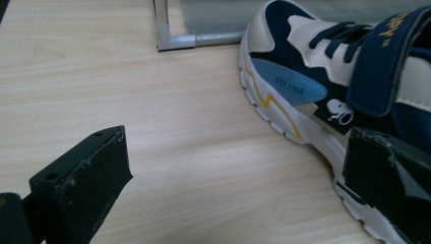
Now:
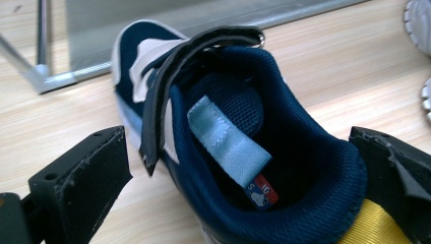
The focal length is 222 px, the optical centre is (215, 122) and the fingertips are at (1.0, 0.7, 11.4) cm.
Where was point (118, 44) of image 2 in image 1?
[264, 15]
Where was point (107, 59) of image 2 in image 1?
[227, 30]
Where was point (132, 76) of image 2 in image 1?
[294, 45]
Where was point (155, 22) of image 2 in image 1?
[293, 3]
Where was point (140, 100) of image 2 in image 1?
[316, 65]
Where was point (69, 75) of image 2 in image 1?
[192, 38]
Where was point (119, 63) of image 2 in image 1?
[269, 32]
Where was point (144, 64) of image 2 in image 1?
[307, 35]
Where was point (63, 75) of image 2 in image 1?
[186, 37]
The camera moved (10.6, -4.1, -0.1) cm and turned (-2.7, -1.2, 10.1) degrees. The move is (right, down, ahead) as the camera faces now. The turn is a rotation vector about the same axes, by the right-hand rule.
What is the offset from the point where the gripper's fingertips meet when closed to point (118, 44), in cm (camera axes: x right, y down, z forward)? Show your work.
In image 1: (264, 15)
Lens distortion: small
Corrected for the turn = (264, 15) rotated by (2.7, 1.2, -10.1) degrees = (249, -6)
Disparity in x = 249 - 118 = 131 px
Pixels from centre = 249 - 215 = 34 px
Depth = (focal length * move right - pixels from centre * move ahead) / disparity = (222 * 10.6 - 34 * (-0.1)) / 131 = (2353.2 - (-3.4)) / 131 = 2356.6 / 131 = 18.0 cm
Right of the camera = (x - centre x) * depth / focal length = (118 - 215) * 18.0 / 222 = -7.9 cm
Down from the camera = (y - centre y) * depth / focal length = (44 - 122) * 18.0 / 222 = -6.3 cm
Offset = (right, down, depth) - fingertips = (-7.9, -6.3, 18.0) - (1.0, 0.7, 11.4) = (-8.9, -7.0, 6.6) cm
Between the fingers? no
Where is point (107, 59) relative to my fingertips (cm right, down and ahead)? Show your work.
In image 1: (227, 30)
Lens distortion: small
Corrected for the turn = (227, 30) rotated by (2.7, 1.2, -10.1) degrees = (214, 16)
Disparity in x = 214 - 107 = 107 px
Pixels from centre = 214 - 215 = -1 px
Depth = (focal length * move right - pixels from centre * move ahead) / disparity = (222 * 10.6 - (-1) * (-0.1)) / 107 = (2353.2 - 0.1) / 107 = 2353.1 / 107 = 22.0 cm
Right of the camera ≈ -10.9 cm
Down from the camera ≈ -6.3 cm
Offset = (right, down, depth) - fingertips = (-10.9, -6.3, 22.0) - (1.0, 0.7, 11.4) = (-11.9, -7.0, 10.6) cm
Between the fingers? no
